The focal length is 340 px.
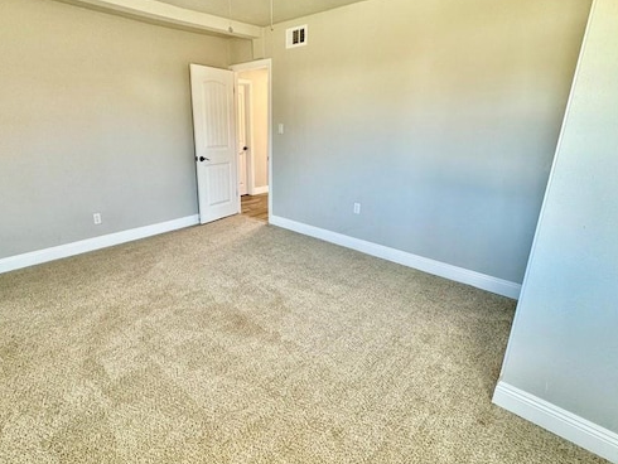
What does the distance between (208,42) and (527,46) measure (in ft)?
11.2

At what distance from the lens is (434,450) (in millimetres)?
1559

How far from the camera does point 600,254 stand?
1469 millimetres

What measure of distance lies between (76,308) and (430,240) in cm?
310

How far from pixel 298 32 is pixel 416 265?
284 centimetres

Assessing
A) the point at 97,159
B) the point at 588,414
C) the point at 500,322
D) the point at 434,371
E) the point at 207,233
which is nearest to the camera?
the point at 588,414

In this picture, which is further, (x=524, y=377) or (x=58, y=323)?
(x=58, y=323)

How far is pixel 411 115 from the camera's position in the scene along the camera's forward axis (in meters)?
3.19

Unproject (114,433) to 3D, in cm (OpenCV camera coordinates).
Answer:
(-90, 92, 148)

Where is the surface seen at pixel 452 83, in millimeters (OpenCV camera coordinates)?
(1165, -1239, 2932)

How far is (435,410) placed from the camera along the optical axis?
1776mm

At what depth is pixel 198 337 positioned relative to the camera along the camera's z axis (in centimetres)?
219

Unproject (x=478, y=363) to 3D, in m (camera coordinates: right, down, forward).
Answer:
(0.98, 0.78, 2.14)

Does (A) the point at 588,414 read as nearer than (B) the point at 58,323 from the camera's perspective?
Yes

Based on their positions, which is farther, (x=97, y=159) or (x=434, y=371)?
(x=97, y=159)

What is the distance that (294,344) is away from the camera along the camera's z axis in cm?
219

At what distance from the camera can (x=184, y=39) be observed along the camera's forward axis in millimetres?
3842

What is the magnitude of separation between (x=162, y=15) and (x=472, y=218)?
3503 millimetres

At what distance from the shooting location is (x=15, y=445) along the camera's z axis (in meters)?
1.37

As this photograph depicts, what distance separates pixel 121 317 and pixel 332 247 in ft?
7.52

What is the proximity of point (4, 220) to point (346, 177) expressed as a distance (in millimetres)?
3375

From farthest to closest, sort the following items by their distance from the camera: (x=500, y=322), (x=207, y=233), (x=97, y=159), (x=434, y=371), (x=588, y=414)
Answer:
(x=207, y=233) > (x=97, y=159) > (x=500, y=322) > (x=434, y=371) > (x=588, y=414)

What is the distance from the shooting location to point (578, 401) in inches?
64.9
